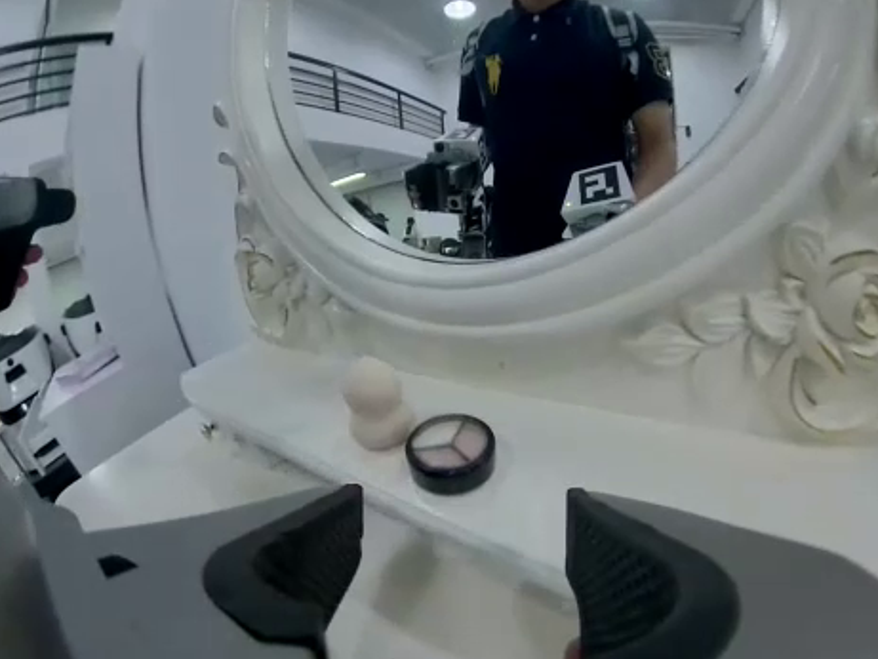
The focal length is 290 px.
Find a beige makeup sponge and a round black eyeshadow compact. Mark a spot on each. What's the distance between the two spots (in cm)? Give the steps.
Beige makeup sponge: pixel (374, 402), depth: about 16.5 cm
Round black eyeshadow compact: pixel (454, 452), depth: about 15.0 cm
Gap across the image: about 5.3 cm
Depth gap = 16.5 - 15.0 = 1.5 cm
Straight-line distance = sqrt(gap across the image^2 + depth gap^2) = sqrt(5.3^2 + 1.5^2) = 5.5 cm
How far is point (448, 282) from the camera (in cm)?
18.9
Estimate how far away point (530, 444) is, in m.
0.175
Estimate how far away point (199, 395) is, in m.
0.256
